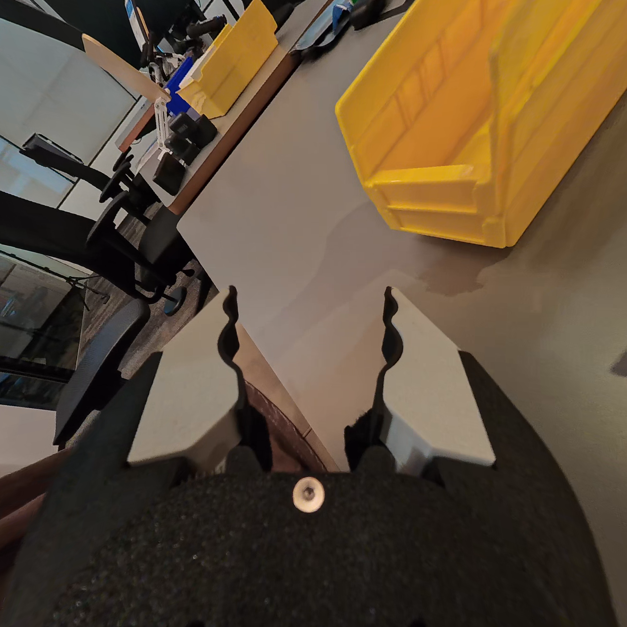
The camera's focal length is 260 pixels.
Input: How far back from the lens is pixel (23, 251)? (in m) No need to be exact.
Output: 3.44 m
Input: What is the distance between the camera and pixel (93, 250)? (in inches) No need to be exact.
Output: 41 in
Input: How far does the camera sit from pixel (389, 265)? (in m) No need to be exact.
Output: 0.25 m
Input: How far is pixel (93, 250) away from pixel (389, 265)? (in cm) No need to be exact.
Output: 123 cm
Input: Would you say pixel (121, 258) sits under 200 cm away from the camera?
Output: Yes
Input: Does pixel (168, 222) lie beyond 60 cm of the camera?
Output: Yes
